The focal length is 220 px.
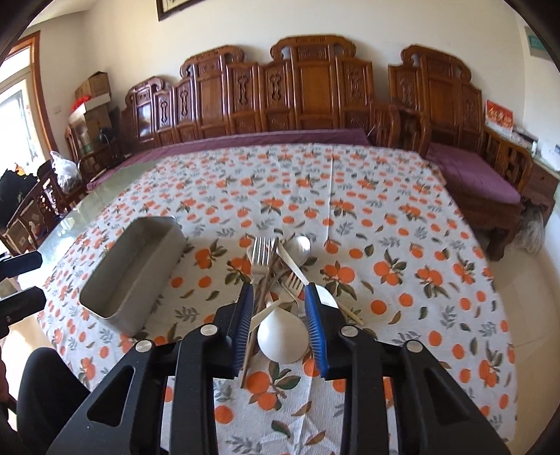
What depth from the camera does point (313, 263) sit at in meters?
0.305

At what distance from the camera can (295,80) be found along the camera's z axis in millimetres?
1112

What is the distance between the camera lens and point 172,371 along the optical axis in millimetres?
60

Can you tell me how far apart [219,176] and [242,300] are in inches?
20.69

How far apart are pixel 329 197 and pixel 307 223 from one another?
0.091 m

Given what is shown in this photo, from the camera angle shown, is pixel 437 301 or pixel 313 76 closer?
pixel 437 301

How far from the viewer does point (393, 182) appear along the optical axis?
46.3 cm

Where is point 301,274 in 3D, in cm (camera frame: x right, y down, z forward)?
(2.8, 6.1, 27.8)

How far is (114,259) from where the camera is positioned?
305 mm

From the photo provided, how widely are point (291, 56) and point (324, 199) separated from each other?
116.8 cm

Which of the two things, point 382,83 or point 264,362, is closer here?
point 264,362

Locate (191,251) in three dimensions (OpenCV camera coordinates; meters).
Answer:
(-0.152, 0.040, 0.351)

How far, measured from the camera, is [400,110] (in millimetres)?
714

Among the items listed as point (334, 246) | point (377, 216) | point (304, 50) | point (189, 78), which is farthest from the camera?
point (189, 78)

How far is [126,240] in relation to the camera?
337 millimetres

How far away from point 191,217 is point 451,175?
0.910 metres

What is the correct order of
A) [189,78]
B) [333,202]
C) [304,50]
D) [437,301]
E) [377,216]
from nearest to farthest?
1. [437,301]
2. [377,216]
3. [333,202]
4. [304,50]
5. [189,78]

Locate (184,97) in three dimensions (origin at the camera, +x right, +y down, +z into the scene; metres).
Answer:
(-0.706, -0.983, 1.307)

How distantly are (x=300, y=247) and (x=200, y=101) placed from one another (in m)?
1.493

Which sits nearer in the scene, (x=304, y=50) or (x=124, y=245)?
(x=124, y=245)

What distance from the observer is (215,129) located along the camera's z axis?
1.375m

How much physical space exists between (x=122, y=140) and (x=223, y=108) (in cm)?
119.1

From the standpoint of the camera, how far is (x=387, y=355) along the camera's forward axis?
6.5 cm
